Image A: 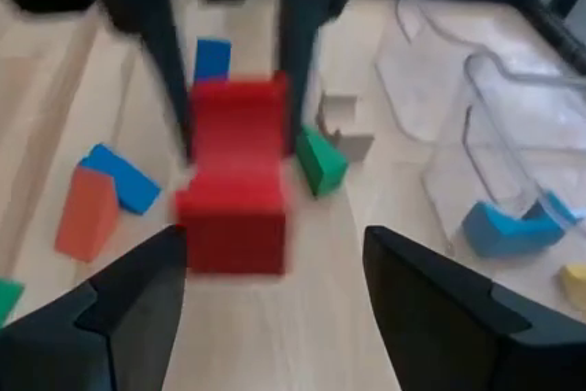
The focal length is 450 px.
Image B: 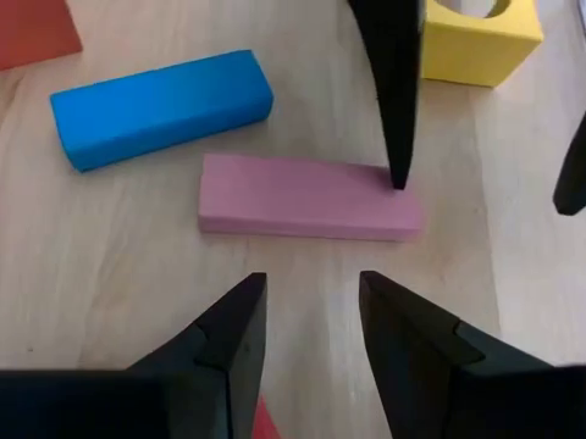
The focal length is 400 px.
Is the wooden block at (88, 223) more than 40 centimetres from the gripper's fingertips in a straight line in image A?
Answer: no
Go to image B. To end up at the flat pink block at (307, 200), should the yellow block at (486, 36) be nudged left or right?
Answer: left
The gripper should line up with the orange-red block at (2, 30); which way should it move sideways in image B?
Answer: left
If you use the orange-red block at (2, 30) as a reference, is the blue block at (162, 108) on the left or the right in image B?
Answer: right
